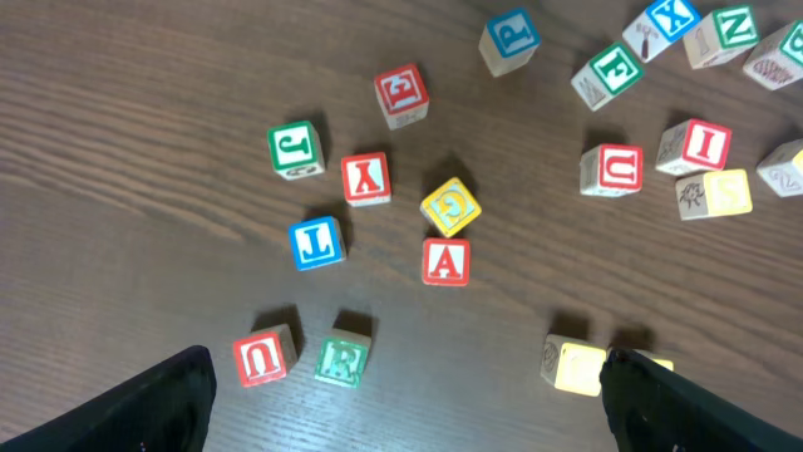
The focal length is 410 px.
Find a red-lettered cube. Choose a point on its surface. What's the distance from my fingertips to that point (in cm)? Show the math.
Where the fingertips would meet: at (400, 371), depth ≈ 9.5 cm
Red-lettered cube: at (366, 176), depth ≈ 27.1 cm
Forward = object depth − fingertip depth = 27.1 − 9.5 = 17.6 cm
Right of the fingertips ≈ -2.4 cm
Down from the fingertips ≈ -6.7 cm
Total distance = √(forward² + right² + down²) = √(17.6² + (-2.4)² + (-6.7)²) = 19.0 cm
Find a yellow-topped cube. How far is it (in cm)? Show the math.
Position in the image: (449, 207)
Edges: (432, 222), (470, 192)
Apparent size = √((470 − 432)² + (222 − 192)²) = 48 px
Actual size ≈ 3.3 cm
Distance from the camera = focal length × actual size / apparent size = 410 × 3.3 / 48 = 28.2 cm
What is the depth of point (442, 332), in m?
0.295
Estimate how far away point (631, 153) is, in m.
0.275
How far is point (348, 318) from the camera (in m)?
0.295
